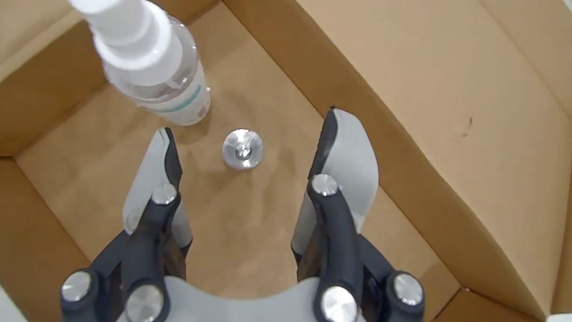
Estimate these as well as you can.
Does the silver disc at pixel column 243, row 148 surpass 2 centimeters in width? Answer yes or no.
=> Yes
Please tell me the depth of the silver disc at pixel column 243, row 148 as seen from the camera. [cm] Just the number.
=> 19.7
